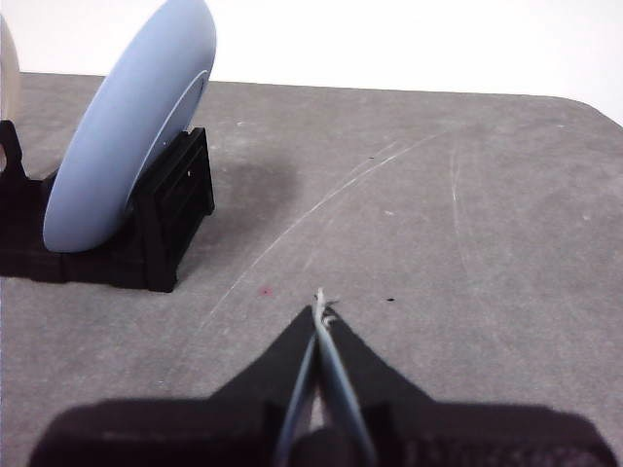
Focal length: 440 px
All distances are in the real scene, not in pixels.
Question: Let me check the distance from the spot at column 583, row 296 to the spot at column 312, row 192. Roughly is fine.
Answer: 24 cm.

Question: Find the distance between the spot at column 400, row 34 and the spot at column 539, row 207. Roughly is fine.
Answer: 40 cm.

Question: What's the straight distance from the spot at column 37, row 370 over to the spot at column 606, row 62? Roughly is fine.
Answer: 83 cm.

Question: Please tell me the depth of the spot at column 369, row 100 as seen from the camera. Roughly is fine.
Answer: 68 cm.

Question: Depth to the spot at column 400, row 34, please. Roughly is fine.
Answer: 69 cm.

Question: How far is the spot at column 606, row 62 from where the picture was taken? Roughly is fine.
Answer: 69 cm.

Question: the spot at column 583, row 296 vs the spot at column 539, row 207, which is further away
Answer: The spot at column 539, row 207.

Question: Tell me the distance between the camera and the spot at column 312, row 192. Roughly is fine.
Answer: 43 cm.

